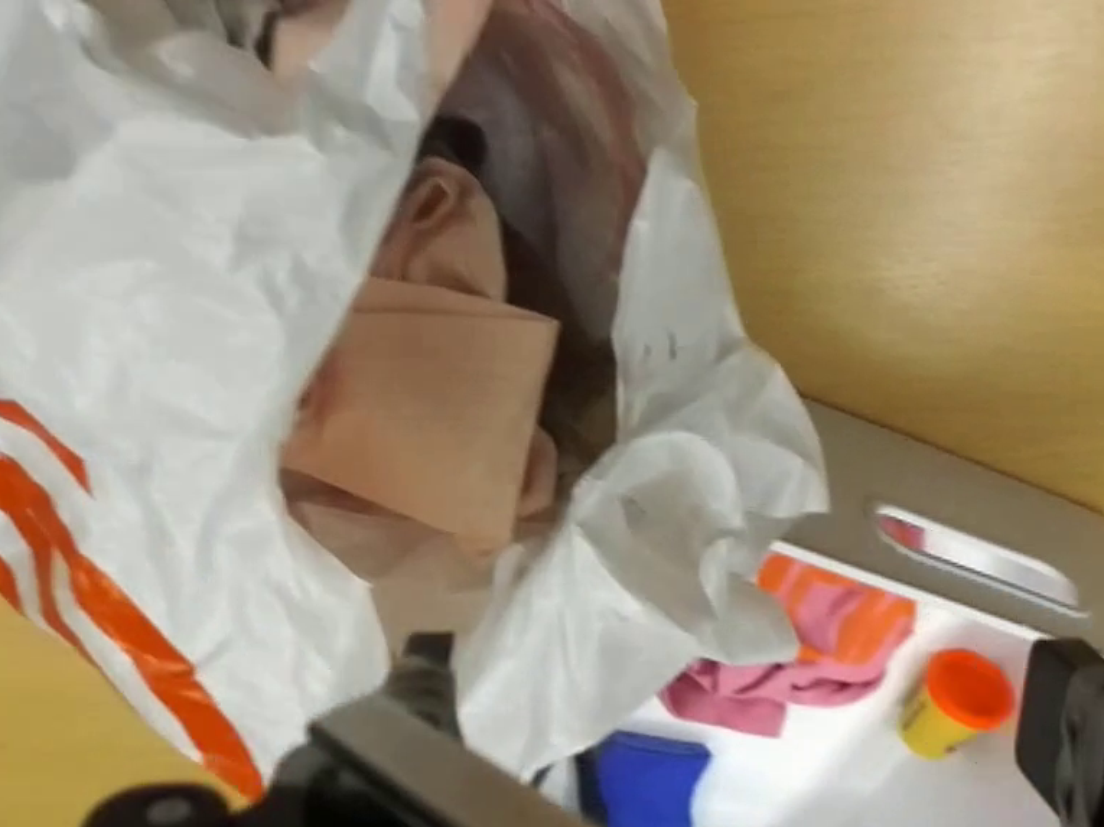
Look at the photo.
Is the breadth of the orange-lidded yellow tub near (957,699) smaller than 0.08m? Yes.
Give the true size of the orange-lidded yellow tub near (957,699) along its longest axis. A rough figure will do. Estimated 7cm.
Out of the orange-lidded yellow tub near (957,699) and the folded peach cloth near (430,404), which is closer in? The nearer one is the folded peach cloth.
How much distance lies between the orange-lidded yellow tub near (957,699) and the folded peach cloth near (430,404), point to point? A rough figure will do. About 35cm apart.
